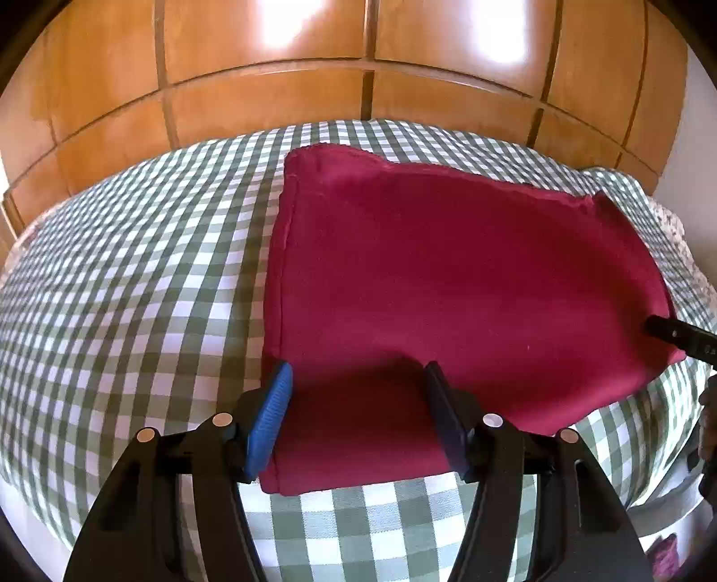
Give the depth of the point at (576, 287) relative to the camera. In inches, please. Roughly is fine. 6 inches
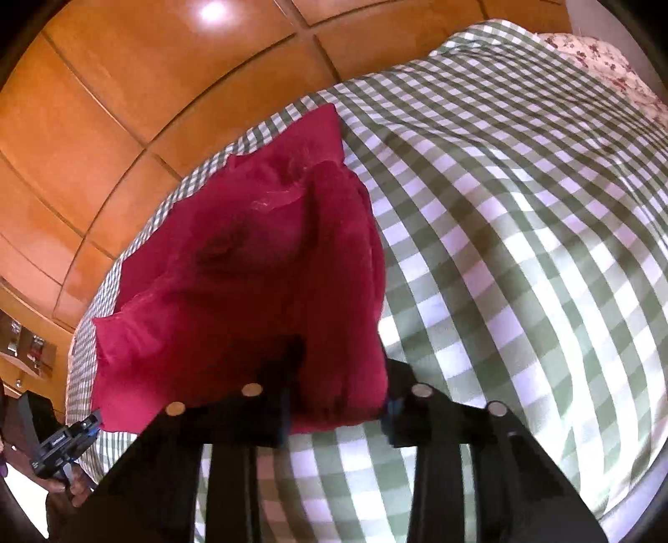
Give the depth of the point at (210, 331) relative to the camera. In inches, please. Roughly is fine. 6 inches
